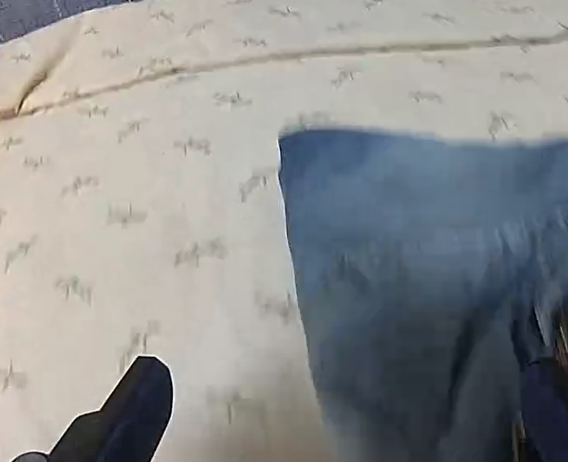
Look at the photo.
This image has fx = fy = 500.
What's the depth of point 477,125 in this frame? Tell me briefly.
The depth is 27 cm.

From the camera's point of view, is point 243,264 or point 177,393 farther away? Tell me briefly.
Point 243,264 sits farther back.

Estimate how far point 466,31 lies from point 477,125 in the physical scene. Tell me briefly.
That's roughly 11 cm.

Compute the depth of point 405,18 in camera coordinates. Tell me briefly.
I'd say 34 cm.

Camera-to-point 280,415 range? Tell me briefly.
Looks like 19 cm.

Guess how far point 208,310 is from the lens. Tell me briefly.
That's 22 cm.

